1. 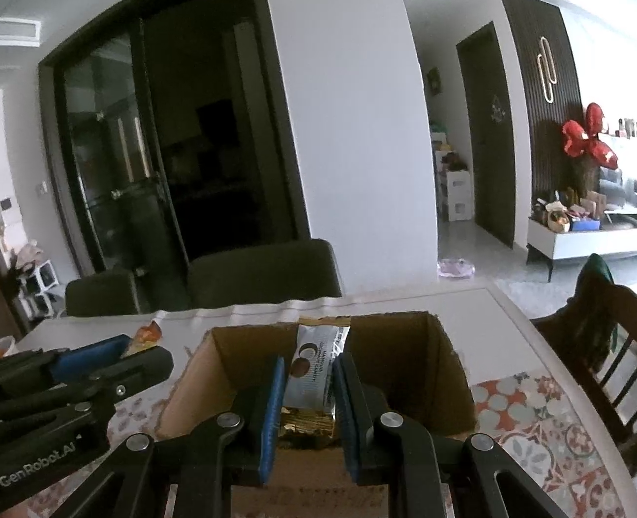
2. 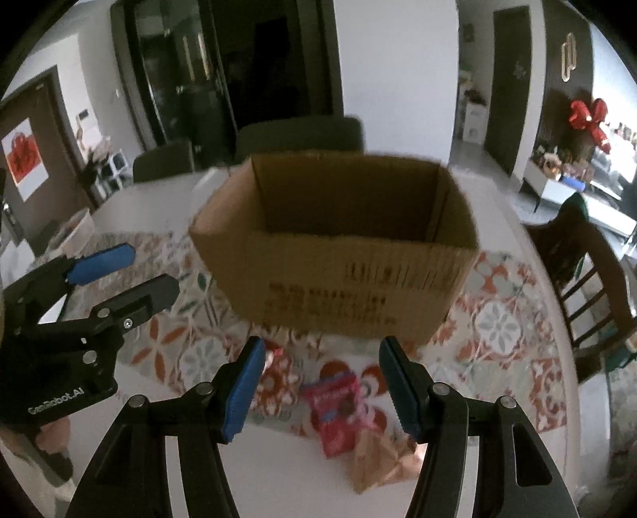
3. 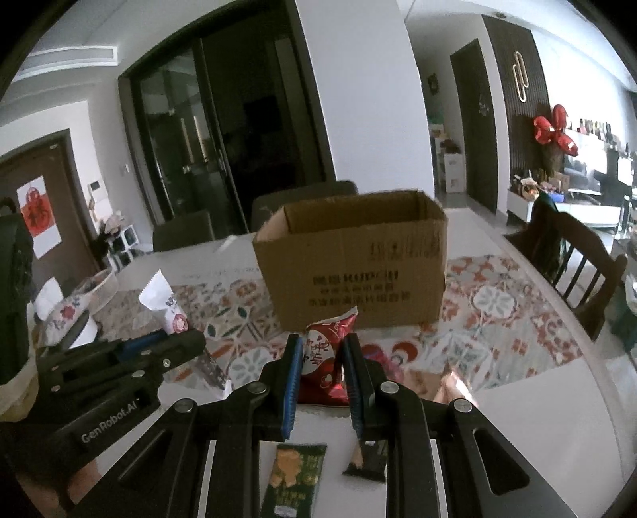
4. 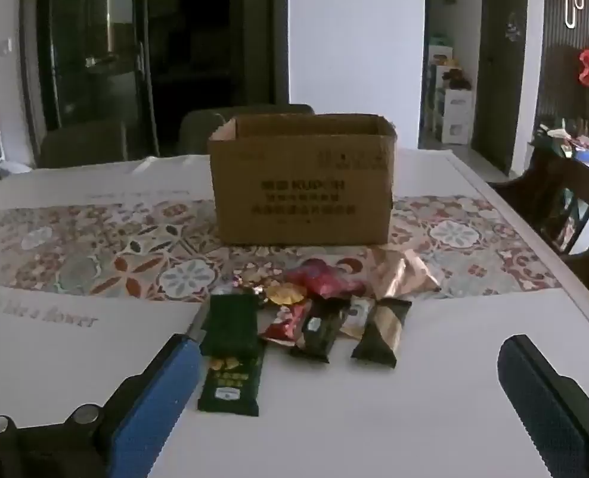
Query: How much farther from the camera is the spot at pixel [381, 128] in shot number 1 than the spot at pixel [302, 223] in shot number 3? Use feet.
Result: 2.6 ft.
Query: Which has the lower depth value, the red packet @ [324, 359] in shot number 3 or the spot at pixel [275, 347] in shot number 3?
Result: The red packet @ [324, 359] in shot number 3.
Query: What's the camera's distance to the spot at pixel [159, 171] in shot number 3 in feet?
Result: 5.1 ft.
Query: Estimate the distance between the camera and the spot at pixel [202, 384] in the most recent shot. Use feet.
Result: 1.0 ft.
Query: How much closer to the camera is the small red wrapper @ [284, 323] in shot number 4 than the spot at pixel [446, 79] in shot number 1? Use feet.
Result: 8.8 ft.
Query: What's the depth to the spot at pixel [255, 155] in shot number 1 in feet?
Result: 4.8 ft.
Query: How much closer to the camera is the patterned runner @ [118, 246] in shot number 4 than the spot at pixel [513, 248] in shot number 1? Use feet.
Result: 6.2 ft.
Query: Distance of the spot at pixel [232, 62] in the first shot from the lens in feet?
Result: 4.2 ft.
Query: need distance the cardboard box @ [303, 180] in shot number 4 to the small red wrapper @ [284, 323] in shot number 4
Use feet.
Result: 0.6 ft.
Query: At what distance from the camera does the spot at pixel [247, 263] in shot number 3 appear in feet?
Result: 2.0 ft.
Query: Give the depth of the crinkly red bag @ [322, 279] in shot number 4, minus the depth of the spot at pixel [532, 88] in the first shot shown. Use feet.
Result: -4.0 ft.
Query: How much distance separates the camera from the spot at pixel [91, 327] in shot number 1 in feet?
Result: 2.2 ft.
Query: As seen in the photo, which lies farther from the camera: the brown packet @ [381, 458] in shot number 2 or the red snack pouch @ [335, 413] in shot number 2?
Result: The red snack pouch.
